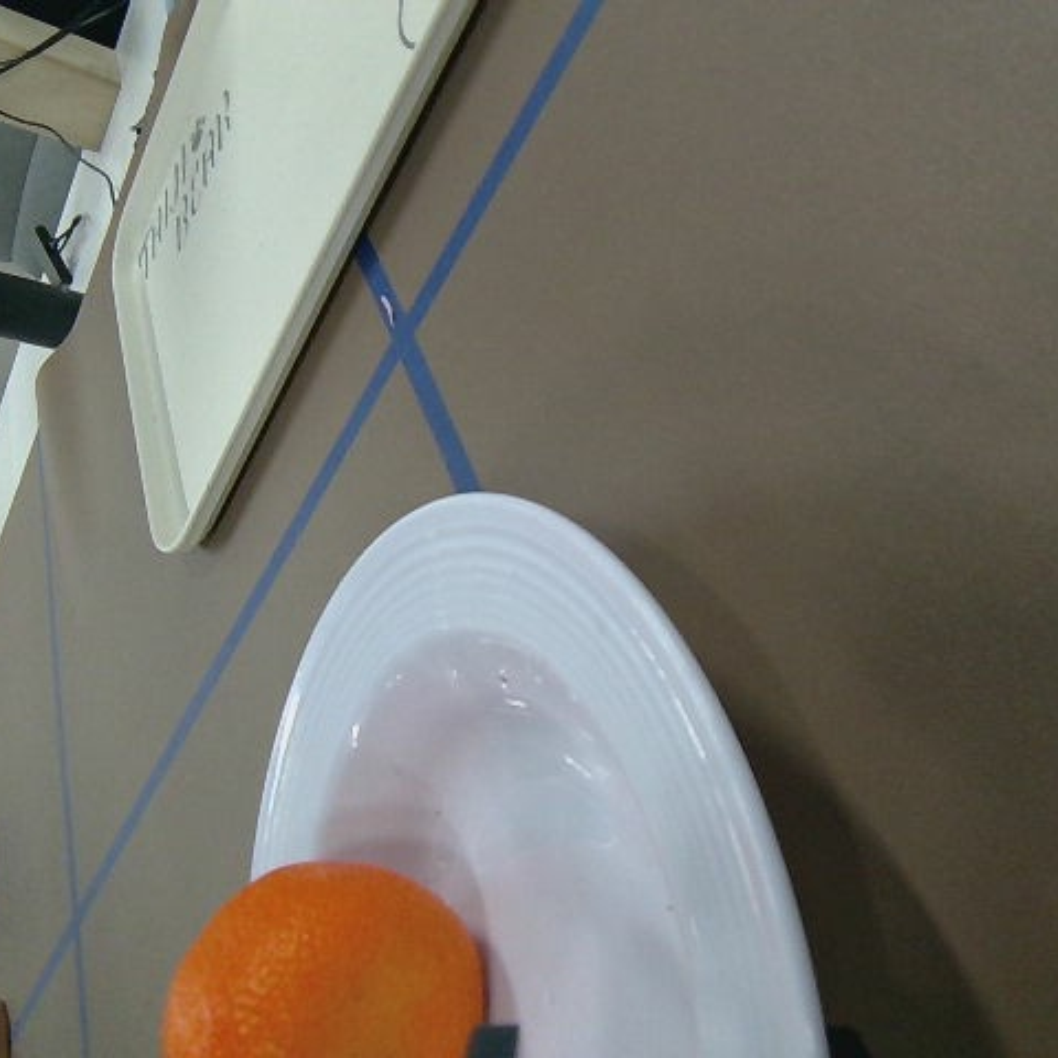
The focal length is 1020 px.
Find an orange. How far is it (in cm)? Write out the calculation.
Location: (336, 959)
Endpoints: (184, 959), (479, 959)
Size in pixels = 479 − 184 = 295 px
True size ≈ 6.2 cm
Distance = focal length × true size ÷ size in pixels = 1020 × 6.2 ÷ 295 = 21.4 cm
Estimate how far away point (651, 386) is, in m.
0.241
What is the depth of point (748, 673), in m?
0.206
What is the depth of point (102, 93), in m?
1.217
